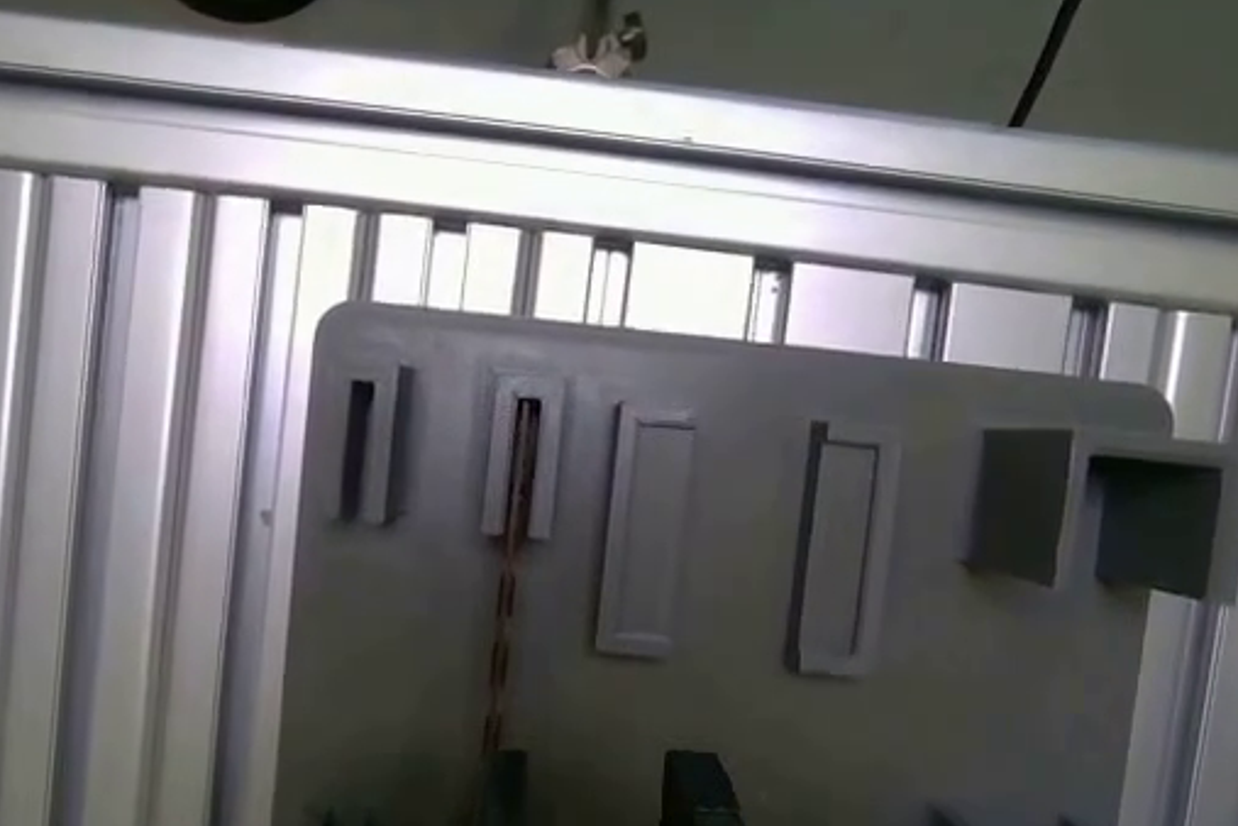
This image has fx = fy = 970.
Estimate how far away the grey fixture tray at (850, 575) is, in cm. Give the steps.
Actual size ≈ 20.6 cm
Edge pixels: (289, 650), (1130, 736)
Size in pixels = √((1130 - 289)² + (736 - 650)²) = 845 px
Depth = focal length · actual size / size in pixels = 970 · 20.6 / 845 = 23.6 cm
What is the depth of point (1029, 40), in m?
1.002
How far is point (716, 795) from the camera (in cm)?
13.8
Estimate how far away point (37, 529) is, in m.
0.236
